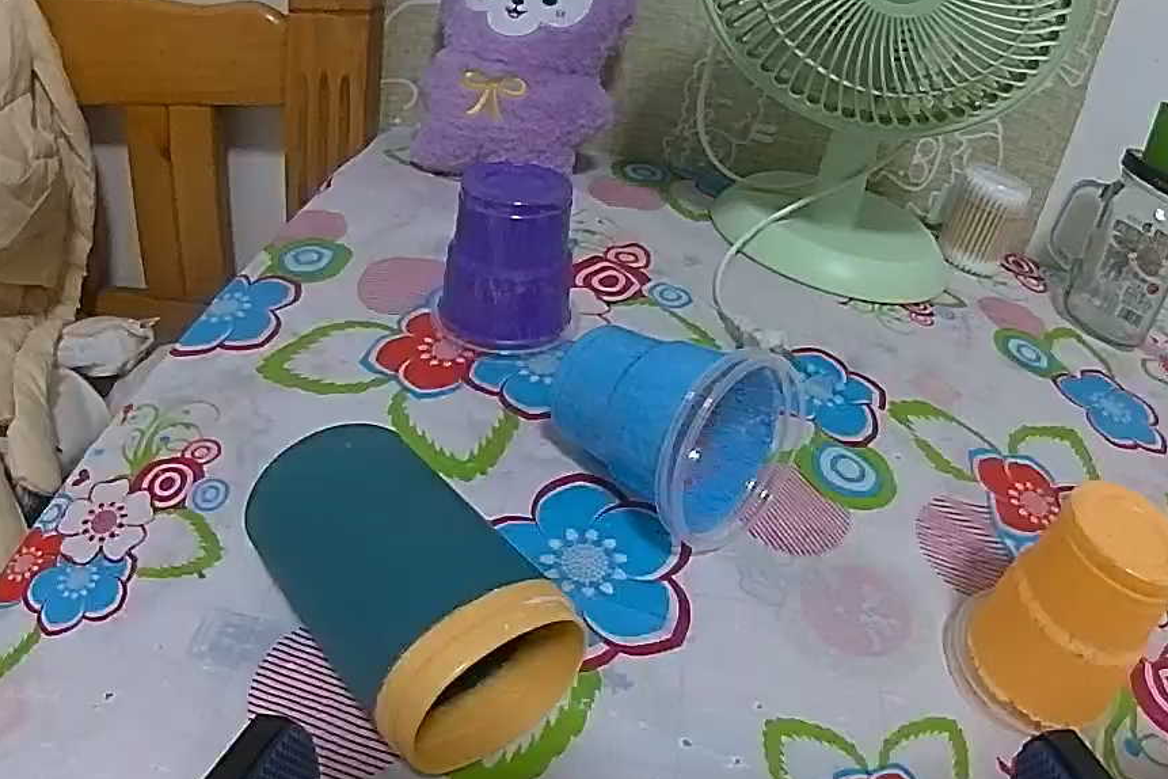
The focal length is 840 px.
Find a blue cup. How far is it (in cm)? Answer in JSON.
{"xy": [669, 425], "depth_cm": 28.8}
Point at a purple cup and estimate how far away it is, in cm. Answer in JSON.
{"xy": [509, 255], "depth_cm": 36.5}
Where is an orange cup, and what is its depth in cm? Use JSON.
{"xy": [1076, 608], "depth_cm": 25.3}
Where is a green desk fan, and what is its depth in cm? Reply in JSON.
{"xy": [886, 4], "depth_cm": 36.5}
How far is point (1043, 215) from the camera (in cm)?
64.6
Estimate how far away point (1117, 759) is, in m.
0.278
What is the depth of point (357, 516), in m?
0.232
